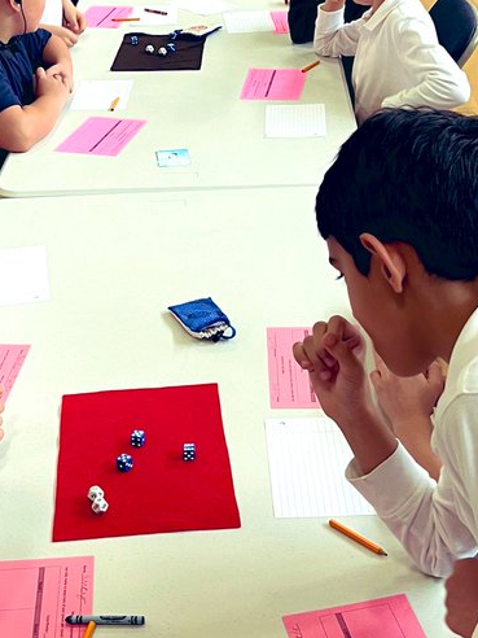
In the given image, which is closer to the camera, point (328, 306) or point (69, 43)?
point (328, 306)

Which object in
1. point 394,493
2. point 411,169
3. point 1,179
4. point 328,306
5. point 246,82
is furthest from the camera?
point 246,82

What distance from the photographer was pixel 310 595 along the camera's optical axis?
5.26 ft

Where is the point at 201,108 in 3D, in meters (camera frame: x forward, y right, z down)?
(3.14, -0.10, -0.59)

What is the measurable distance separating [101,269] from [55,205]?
1.14 ft

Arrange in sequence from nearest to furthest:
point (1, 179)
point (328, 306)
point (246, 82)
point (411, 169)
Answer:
1. point (411, 169)
2. point (328, 306)
3. point (1, 179)
4. point (246, 82)

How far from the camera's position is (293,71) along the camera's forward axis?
339 cm

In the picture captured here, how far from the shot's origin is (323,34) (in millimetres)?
3411

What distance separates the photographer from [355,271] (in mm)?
1384

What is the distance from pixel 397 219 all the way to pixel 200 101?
6.42 ft

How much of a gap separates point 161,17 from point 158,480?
8.08 ft

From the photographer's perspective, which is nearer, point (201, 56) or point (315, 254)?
point (315, 254)

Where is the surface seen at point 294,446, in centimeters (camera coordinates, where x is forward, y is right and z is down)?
(187, 9, 20)

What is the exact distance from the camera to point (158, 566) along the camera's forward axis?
1.65 meters

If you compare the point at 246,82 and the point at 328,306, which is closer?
the point at 328,306

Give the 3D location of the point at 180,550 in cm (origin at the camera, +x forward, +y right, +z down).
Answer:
(168, -9, 33)

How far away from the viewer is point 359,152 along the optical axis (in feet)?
4.42

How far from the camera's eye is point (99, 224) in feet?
8.34

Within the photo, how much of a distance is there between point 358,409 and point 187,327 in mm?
637

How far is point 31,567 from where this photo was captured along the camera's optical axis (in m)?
1.66

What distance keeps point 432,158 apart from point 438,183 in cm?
3

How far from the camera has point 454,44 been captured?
3.39 m

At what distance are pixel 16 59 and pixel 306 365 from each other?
1867 millimetres
